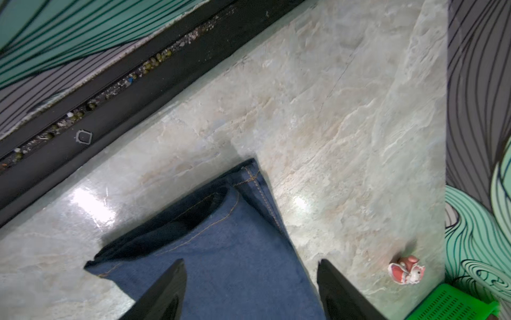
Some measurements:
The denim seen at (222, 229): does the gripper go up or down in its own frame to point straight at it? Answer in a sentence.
In the gripper's frame, pointing straight at the denim seen at (222, 229) requires the gripper to move down.
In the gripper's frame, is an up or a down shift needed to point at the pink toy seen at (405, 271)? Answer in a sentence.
For pointing at the pink toy seen at (405, 271), the required vertical shift in gripper coordinates is down.
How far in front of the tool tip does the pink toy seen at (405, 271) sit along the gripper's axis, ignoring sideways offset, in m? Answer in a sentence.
Measured along the approach axis, the fingertips are short of the pink toy seen at (405, 271) by 0.161 m.
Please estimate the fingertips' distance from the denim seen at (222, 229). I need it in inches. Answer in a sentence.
The Euclidean distance from the gripper fingertips to the denim seen at (222, 229) is 3.3 in.
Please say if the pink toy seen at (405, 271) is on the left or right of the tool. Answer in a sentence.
In this image, the pink toy seen at (405, 271) sits on the gripper's right.
